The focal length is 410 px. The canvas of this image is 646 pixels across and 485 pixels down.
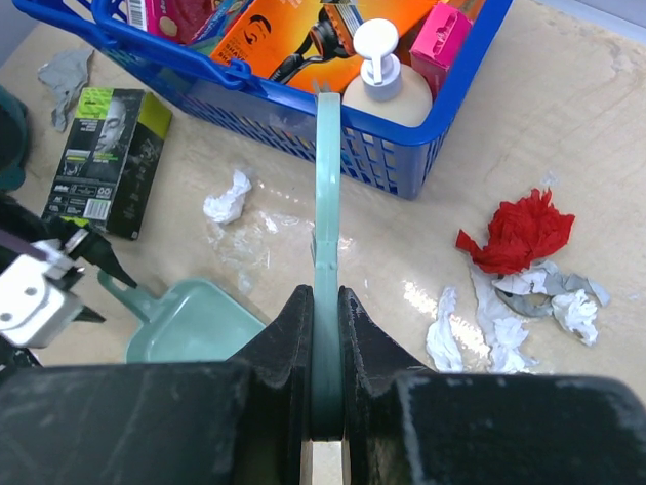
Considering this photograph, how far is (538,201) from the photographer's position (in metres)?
0.38

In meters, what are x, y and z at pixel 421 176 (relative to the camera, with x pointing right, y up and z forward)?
(0.092, 0.061, 0.374)

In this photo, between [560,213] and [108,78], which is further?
[108,78]

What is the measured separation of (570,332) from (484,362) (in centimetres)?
8.4

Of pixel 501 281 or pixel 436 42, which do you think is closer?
pixel 436 42

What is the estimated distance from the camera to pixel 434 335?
1.285 feet

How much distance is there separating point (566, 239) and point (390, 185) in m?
0.18

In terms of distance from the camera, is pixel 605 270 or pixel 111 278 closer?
pixel 605 270

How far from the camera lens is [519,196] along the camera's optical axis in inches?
16.10

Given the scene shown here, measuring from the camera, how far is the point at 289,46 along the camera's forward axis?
343mm

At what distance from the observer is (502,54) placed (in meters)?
0.45

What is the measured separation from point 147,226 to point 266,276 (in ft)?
0.58

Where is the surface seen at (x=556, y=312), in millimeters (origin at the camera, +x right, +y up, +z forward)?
(217, -65, 368)

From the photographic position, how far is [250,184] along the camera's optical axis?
0.47m

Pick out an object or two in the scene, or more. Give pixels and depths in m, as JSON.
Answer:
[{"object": "blue basket", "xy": [400, 159], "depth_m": 0.308}]

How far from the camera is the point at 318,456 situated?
395 mm

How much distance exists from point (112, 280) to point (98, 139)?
6.83 inches

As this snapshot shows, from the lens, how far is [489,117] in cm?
43.7
